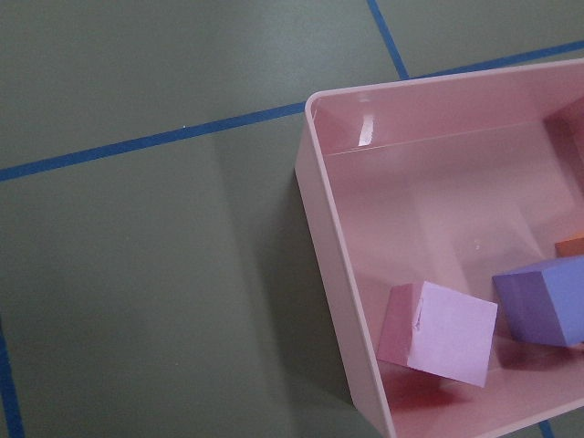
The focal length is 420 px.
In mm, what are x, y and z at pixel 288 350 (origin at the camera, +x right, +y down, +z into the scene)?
(-3, 107, 349)

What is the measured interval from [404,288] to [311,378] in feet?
0.35

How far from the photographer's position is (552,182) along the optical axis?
1.392ft

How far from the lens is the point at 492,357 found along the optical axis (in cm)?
37.6

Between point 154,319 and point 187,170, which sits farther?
point 187,170

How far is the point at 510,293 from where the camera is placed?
375 mm

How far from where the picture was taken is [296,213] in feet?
1.23

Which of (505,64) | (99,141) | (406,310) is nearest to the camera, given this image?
(406,310)

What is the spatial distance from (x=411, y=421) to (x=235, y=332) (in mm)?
149

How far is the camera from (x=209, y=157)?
374 mm

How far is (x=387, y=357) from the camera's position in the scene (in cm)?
34.4

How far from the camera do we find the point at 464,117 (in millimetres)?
385

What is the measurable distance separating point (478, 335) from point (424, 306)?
0.155 feet

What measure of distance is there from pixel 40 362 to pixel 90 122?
0.20 m

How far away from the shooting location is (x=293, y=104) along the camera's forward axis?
1.308 ft

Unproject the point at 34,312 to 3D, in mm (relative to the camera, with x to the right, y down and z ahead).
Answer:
(-198, 71, 325)

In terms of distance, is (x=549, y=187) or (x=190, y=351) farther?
(x=549, y=187)

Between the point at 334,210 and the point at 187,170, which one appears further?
the point at 187,170

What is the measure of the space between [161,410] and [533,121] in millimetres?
443

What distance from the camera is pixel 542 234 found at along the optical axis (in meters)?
0.41

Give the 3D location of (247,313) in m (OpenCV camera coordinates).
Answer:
(-0.037, 0.077, 0.350)

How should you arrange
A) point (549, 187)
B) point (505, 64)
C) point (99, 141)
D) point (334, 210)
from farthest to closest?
point (505, 64)
point (549, 187)
point (99, 141)
point (334, 210)

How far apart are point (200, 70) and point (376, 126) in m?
0.17
